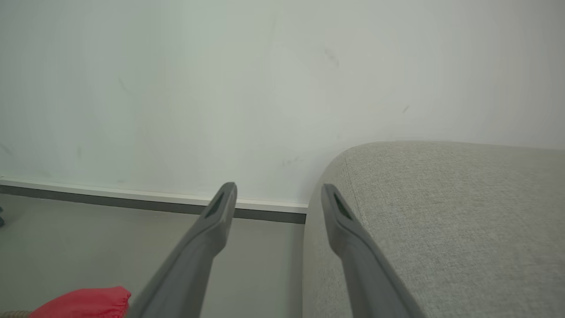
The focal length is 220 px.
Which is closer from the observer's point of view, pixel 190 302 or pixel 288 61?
pixel 190 302

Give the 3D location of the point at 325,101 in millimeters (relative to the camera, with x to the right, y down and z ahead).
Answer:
(88, -149, 427)

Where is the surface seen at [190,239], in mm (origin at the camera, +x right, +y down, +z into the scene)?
(-32, 22, 74)

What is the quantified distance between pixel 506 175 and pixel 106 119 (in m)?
0.72

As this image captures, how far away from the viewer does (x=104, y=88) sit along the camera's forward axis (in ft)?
1.48

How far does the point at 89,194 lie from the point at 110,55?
1.433 feet

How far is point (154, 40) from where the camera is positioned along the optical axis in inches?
15.40

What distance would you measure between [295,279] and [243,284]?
4.69 inches

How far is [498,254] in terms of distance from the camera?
0.469 ft

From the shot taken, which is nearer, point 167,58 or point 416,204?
point 416,204

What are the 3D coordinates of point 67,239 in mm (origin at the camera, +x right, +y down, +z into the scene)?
(-573, 171, 547)

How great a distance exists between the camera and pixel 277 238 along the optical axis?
58.5 cm

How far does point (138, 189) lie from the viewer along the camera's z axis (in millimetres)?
614

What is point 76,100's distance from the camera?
47.3cm

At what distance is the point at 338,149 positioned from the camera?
48.5 centimetres

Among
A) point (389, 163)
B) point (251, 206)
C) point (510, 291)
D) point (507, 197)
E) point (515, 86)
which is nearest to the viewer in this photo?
point (510, 291)

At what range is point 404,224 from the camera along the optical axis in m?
0.18

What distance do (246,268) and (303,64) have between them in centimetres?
45.9

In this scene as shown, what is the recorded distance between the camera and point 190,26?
0.37 m

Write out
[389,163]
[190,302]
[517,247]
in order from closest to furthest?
[190,302], [517,247], [389,163]

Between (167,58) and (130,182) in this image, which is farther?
(130,182)

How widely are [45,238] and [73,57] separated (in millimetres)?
478

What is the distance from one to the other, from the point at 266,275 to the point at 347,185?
34.4cm
